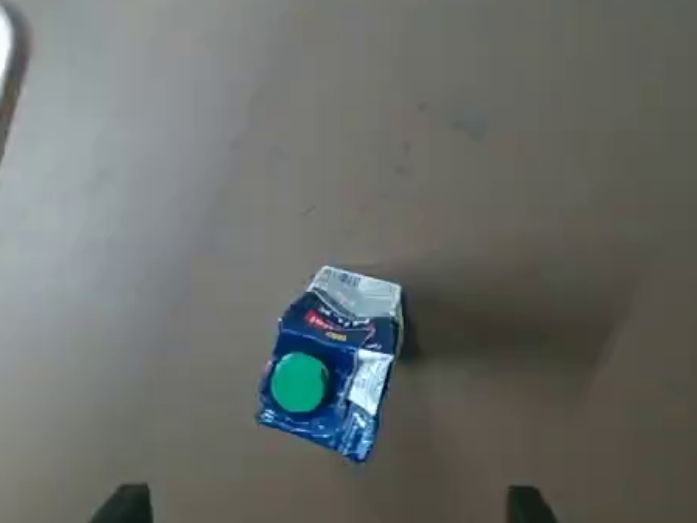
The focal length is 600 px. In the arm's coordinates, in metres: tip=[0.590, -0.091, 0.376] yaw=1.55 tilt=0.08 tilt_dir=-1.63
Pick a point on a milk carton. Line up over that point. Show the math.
Milk carton: pixel (332, 367)
Where the gripper would land: (381, 334)
Offset right in the image ~ -0.027 m
Offset up in the image ~ -0.015 m
Image right, in the arm's axes = (cos(yaw), sin(yaw)) = (cos(1.55), sin(1.55)) = (0.021, 1.000)
Image up, in the arm's axes = (-sin(yaw), cos(yaw)) = (-1.000, 0.021)
Move = offset right * image right + offset up * image up = -0.027 * (0.021, 1.000) + (-0.015) * (-1.000, 0.021) = (0.014, -0.027) m
Goal = tip + move = (0.590, -0.091) + (0.014, -0.027) = (0.604, -0.118) m
Distance to move = sqrt(0.014**2 + (-0.027)**2) = 0.030 m
Lined up before moving (within 0.02 m)? 0.030 >= 0.02, so no
